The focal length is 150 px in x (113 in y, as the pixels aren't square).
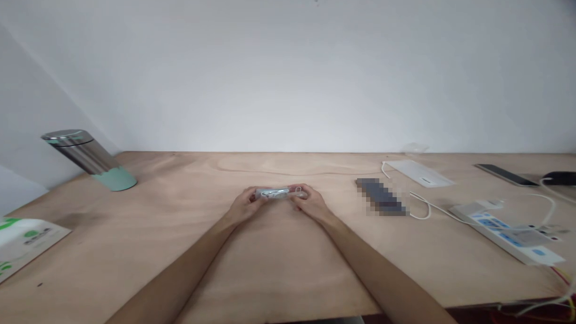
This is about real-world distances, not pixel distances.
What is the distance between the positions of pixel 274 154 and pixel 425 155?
30.03 inches

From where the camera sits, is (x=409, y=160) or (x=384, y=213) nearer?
(x=384, y=213)

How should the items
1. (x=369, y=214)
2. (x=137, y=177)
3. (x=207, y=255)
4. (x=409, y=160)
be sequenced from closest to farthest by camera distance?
1. (x=207, y=255)
2. (x=369, y=214)
3. (x=137, y=177)
4. (x=409, y=160)

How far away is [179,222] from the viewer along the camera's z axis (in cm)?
34.3

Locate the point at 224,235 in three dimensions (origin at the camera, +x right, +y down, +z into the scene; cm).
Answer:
(-13.0, 19.8, 29.1)

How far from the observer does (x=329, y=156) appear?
2.265ft

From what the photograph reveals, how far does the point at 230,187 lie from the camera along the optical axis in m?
0.451

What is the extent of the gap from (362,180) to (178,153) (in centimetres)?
75.6

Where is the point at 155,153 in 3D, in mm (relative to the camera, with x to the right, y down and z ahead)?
(-567, -47, 601)

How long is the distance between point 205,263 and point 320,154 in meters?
0.606

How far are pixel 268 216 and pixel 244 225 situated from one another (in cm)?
6.3

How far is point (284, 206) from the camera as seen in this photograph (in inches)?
15.97

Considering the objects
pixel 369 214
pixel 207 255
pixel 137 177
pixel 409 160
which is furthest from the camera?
pixel 409 160

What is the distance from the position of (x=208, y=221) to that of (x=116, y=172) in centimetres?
32.9

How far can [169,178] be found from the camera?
478 mm

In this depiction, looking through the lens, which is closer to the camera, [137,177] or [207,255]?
[207,255]

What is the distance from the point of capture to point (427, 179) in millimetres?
602

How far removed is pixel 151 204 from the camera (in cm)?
37.6

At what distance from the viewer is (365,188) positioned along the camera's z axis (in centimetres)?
51.7

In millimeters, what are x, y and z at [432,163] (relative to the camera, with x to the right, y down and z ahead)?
(649, 8, 716)

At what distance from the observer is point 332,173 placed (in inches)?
22.24

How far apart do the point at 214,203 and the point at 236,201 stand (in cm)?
9.9

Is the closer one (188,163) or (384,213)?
(384,213)
